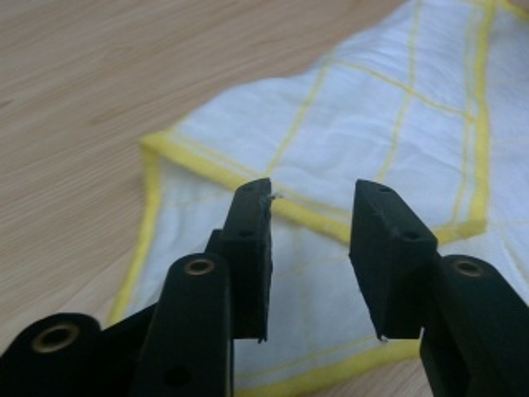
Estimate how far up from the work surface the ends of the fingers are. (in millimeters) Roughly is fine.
49 mm
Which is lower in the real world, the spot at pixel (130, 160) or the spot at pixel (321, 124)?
the spot at pixel (130, 160)
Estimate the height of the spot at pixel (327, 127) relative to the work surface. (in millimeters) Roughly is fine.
25 mm
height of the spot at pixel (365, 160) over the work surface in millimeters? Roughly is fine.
17 mm
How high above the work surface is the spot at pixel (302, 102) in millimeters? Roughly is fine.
31 mm
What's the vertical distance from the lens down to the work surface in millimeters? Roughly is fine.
148 mm
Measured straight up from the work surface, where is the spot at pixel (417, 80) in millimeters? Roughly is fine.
18 mm
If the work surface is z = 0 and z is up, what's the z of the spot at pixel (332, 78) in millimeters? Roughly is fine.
30 mm
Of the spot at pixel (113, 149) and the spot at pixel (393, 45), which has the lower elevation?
the spot at pixel (113, 149)
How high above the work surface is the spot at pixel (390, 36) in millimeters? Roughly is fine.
23 mm
